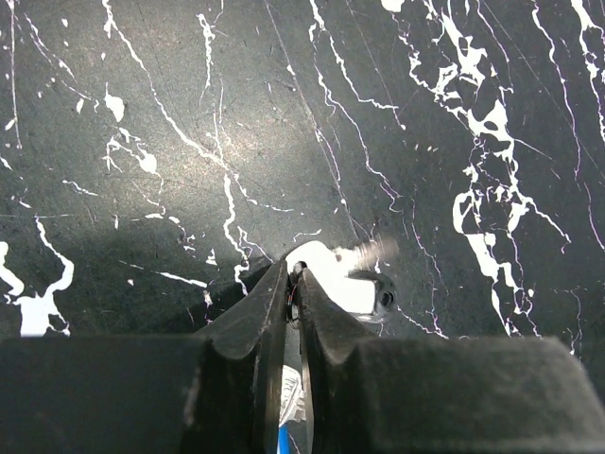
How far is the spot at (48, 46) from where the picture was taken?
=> Estimated at 122 mm.
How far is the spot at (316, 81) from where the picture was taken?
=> Estimated at 157 mm.
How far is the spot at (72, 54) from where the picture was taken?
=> Estimated at 124 mm.
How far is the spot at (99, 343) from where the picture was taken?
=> Estimated at 34 mm.
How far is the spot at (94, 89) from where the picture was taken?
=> Estimated at 127 mm.
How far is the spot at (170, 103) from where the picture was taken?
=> Estimated at 136 mm.
